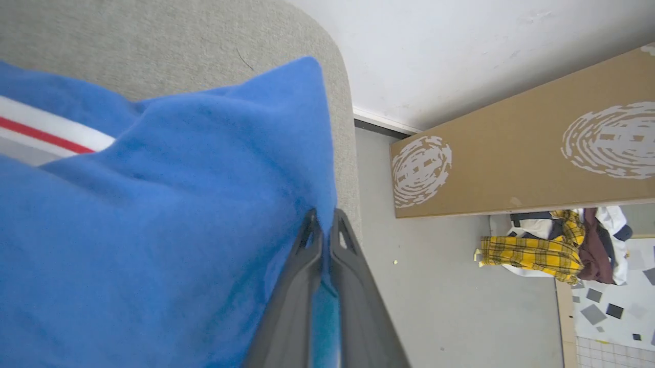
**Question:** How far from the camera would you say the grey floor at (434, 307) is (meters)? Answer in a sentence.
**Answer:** The distance between the camera and the grey floor at (434, 307) comes out to 0.738m.

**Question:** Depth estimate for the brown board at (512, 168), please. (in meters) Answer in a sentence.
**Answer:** Judging by eye, the brown board at (512, 168) is 0.522m from the camera.

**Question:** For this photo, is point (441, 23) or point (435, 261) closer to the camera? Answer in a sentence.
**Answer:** Depth-wise, of point (441, 23) and point (435, 261), the nearer is point (441, 23).

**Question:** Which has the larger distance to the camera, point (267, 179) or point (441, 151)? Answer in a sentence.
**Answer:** Of point (267, 179) and point (441, 151), the one farther from the camera is point (441, 151).

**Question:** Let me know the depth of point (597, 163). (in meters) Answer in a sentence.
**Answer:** Measured from the camera, point (597, 163) is 0.410m away.

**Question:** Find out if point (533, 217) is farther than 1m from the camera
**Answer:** No

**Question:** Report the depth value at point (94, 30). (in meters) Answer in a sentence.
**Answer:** Point (94, 30) appears at a camera distance of 0.162m.

